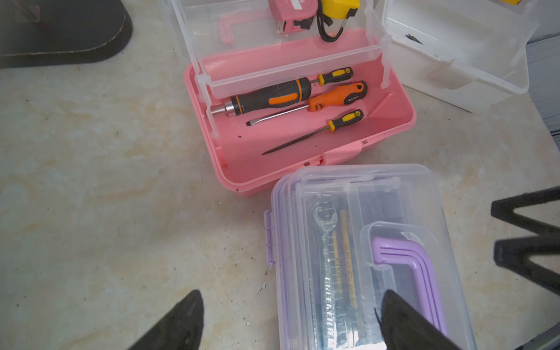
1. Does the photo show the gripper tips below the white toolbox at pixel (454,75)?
yes
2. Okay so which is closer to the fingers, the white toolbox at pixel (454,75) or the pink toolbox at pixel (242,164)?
the pink toolbox
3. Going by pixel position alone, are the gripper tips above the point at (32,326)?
yes
